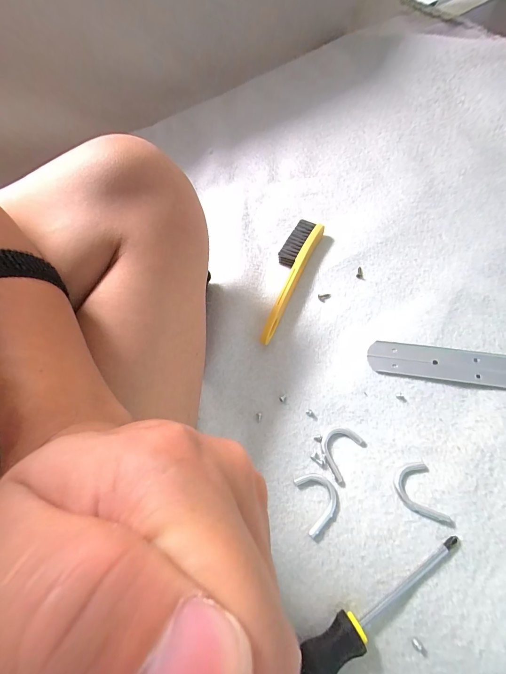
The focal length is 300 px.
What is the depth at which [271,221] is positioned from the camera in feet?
1.275

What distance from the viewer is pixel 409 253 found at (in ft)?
1.198

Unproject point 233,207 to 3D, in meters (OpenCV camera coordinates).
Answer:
(-0.025, -0.173, 0.399)

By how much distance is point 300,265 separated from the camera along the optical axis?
1.140 feet

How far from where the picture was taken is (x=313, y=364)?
1.016 feet

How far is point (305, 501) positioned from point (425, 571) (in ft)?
0.316

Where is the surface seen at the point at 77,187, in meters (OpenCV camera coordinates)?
(-0.122, -0.104, 0.208)

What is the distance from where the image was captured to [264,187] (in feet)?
1.375

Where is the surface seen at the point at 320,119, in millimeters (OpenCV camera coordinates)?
(110, -359, 494)

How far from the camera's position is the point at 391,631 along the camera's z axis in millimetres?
213

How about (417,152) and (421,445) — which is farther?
(417,152)

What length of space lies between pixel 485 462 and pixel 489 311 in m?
0.159

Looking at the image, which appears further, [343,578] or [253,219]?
[253,219]

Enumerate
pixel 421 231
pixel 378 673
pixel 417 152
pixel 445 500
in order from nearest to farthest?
pixel 378 673 < pixel 445 500 < pixel 421 231 < pixel 417 152

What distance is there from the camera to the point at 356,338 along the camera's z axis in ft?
1.048

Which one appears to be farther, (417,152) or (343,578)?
(417,152)

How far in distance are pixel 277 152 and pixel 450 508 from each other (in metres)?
0.483

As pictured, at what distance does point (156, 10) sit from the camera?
388 millimetres

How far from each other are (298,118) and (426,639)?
0.643 meters

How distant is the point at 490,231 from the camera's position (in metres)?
0.370

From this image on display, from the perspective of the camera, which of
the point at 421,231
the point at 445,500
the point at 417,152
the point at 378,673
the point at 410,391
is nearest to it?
the point at 378,673

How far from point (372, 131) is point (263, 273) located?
323 mm

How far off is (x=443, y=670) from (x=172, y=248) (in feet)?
1.138
